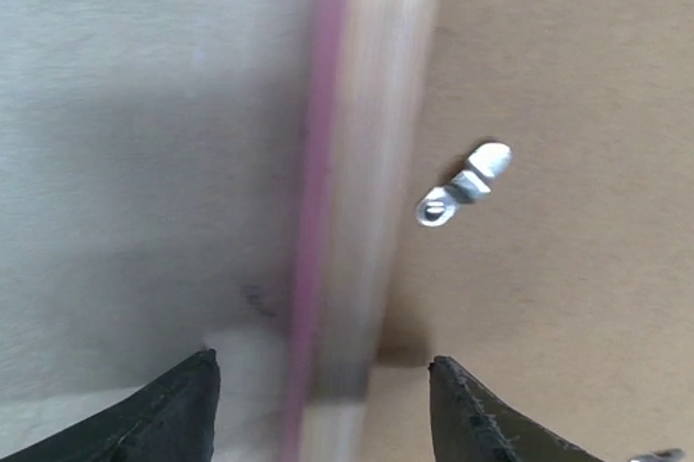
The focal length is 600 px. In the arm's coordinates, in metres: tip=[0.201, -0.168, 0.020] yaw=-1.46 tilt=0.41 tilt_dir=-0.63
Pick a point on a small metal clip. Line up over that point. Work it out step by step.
Small metal clip: pixel (468, 185)
Going straight down, the gripper lands at: (320, 357)
Gap right in the image: about 0.038 m
Gap up in the image: about 0.040 m
Image right, in the arm's axes = (cos(yaw), sin(yaw)) = (cos(-1.46), sin(-1.46)) = (0.111, -0.994)
Image up, in the arm's axes = (-sin(yaw), cos(yaw)) = (0.994, 0.111)
Move = gap right * image right + gap up * image up = 0.038 * (0.111, -0.994) + 0.040 * (0.994, 0.111) = (0.044, -0.033) m
Goal = tip + move = (0.201, -0.168) + (0.044, -0.033) = (0.245, -0.201) m
Distance to move = sqrt(0.044^2 + (-0.033)^2) = 0.055 m
Lined up before moving (within 0.02 m)? 0.055 >= 0.02, so no
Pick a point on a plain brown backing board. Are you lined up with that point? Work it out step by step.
Plain brown backing board: pixel (679, 290)
Going straight down, the gripper lands at: (320, 357)
Gap right in the image: about 0.115 m
Gap up in the image: about -0.004 m
Image right, in the arm's axes = (cos(yaw), sin(yaw)) = (cos(-1.46), sin(-1.46)) = (0.111, -0.994)
Image up, in the arm's axes = (-sin(yaw), cos(yaw)) = (0.994, 0.111)
Move = gap right * image right + gap up * image up = 0.115 * (0.111, -0.994) + (-0.004) * (0.994, 0.111) = (0.009, -0.115) m
Goal = tip + move = (0.201, -0.168) + (0.009, -0.115) = (0.210, -0.283) m
Distance to move = sqrt(0.009^2 + (-0.115)^2) = 0.115 m
Lined up (within 0.02 m)? 0.115 >= 0.02, so no
